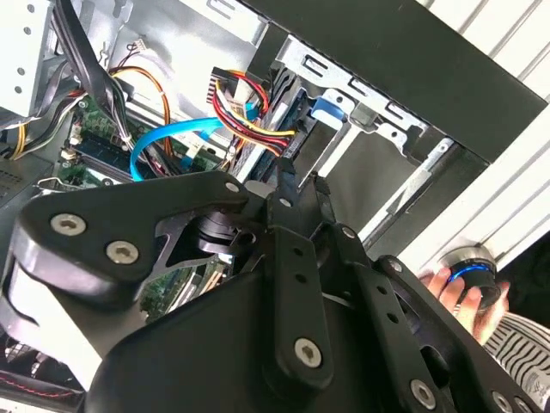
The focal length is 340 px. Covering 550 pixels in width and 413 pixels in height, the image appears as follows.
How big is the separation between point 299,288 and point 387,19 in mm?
120

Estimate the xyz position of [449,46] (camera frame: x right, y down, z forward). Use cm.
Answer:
(7.5, -6.8, 14.4)

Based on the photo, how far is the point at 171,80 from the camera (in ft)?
1.05

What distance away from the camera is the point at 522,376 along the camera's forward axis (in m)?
0.66

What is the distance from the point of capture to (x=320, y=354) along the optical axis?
0.07m

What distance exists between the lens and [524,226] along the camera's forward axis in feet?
1.35

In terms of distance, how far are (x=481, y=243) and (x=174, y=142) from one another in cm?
38.7

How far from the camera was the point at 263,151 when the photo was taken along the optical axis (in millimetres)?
203

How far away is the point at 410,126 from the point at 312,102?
0.173ft

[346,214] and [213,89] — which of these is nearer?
[213,89]

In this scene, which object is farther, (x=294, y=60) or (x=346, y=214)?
(x=346, y=214)

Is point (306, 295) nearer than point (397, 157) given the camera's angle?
Yes

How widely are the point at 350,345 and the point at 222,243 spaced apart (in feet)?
0.16

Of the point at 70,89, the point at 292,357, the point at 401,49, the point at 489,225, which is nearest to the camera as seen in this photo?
the point at 292,357

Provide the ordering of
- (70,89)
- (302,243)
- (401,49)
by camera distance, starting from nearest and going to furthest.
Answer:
1. (302,243)
2. (401,49)
3. (70,89)

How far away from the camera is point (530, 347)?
67.8 centimetres

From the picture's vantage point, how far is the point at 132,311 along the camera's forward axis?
6.9cm

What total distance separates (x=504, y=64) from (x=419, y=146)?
8.91 inches

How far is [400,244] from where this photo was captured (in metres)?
0.20

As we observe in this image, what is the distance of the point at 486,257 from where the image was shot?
16.52 inches

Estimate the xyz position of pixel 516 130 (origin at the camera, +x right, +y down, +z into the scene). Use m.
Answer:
(0.118, -0.036, 0.163)

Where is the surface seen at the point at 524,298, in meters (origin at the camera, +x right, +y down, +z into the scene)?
(0.521, 0.193, 0.698)

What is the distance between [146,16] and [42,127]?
0.503ft
